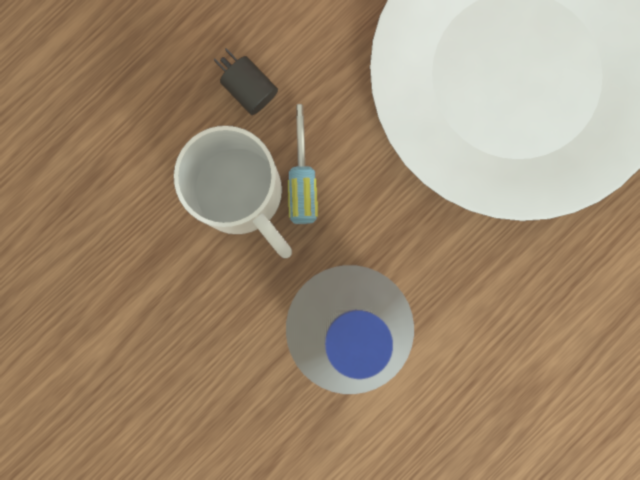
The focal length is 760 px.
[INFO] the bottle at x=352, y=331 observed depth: 335 millimetres
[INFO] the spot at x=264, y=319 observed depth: 636 millimetres
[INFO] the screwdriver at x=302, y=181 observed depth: 620 millimetres
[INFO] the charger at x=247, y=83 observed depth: 621 millimetres
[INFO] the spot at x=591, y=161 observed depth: 631 millimetres
